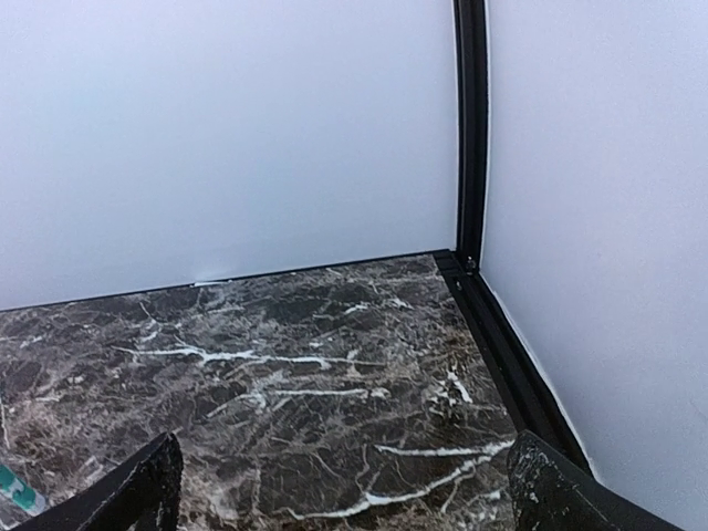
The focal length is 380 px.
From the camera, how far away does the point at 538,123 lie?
0.312 meters

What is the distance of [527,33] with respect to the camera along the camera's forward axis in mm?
287

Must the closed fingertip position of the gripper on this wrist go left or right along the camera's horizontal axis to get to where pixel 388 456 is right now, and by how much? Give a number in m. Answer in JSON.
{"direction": "right", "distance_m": 0.035}

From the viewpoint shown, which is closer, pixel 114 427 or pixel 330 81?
pixel 114 427

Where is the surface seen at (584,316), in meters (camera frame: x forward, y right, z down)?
(0.274, 0.203, 0.043)

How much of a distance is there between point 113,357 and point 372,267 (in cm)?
34.9

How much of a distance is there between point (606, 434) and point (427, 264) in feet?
0.998

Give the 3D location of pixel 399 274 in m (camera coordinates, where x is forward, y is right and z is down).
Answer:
(0.474, 0.071, 0.011)

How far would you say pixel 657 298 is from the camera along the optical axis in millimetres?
185

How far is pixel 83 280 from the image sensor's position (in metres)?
0.523

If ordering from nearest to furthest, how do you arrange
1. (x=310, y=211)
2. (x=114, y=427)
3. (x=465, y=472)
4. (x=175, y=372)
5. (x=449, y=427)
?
(x=465, y=472) < (x=449, y=427) < (x=114, y=427) < (x=175, y=372) < (x=310, y=211)

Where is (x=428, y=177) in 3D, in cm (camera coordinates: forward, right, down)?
(49.2, 11.4, -11.9)

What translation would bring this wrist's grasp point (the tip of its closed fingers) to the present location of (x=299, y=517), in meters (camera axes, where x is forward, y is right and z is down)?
(0.137, -0.032, 0.128)

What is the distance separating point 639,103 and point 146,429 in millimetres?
472

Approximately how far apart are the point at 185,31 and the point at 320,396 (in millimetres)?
433

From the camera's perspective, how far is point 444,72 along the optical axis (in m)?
0.419

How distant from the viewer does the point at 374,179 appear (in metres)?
0.487

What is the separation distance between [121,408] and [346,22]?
49.2cm

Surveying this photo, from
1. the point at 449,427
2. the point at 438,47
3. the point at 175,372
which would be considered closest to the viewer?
the point at 449,427

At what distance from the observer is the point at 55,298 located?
534mm

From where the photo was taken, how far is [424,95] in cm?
43.4

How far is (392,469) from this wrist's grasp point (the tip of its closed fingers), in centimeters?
19.7

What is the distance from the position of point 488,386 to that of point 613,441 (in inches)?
4.88

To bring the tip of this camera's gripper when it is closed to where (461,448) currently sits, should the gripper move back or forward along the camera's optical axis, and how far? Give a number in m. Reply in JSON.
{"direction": "forward", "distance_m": 0.171}

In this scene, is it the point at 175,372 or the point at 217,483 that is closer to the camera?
the point at 217,483

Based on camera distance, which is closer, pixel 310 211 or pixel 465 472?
pixel 465 472

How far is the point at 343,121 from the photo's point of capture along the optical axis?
44.4 cm
